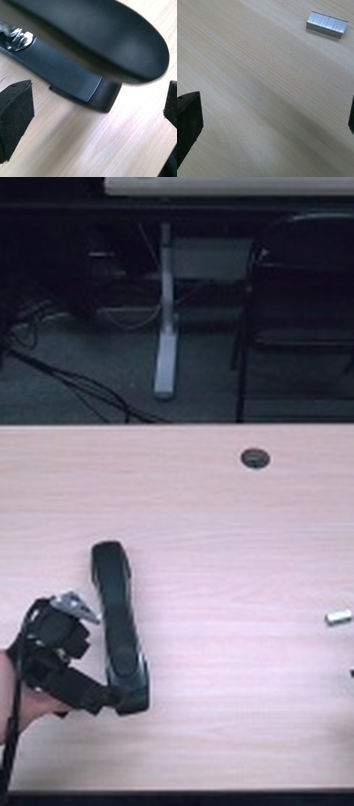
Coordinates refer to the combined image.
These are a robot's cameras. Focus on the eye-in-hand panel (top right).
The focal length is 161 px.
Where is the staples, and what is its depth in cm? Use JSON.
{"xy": [327, 23], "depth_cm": 14.3}
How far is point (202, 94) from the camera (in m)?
0.173
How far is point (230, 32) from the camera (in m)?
0.176
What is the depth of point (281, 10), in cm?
16.6
